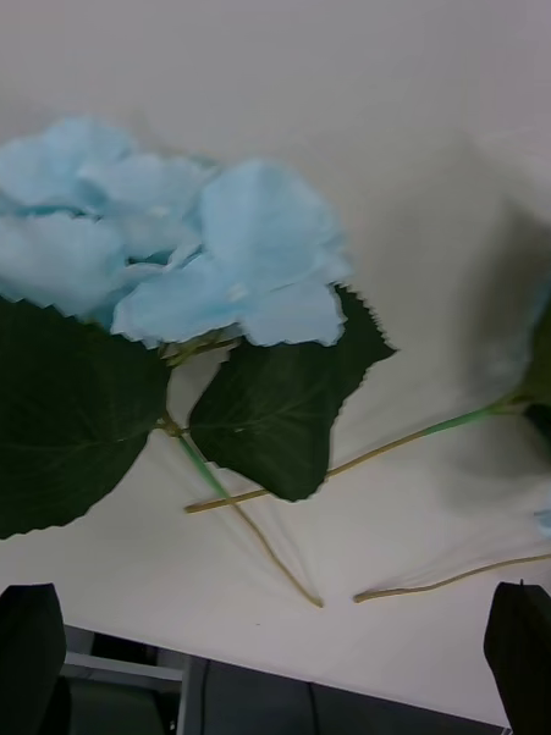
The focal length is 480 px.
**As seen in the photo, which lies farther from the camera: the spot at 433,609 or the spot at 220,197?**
The spot at 433,609.

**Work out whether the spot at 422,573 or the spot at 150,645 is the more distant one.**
The spot at 422,573.

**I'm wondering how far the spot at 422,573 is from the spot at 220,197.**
318 mm.

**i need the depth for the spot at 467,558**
361 mm.

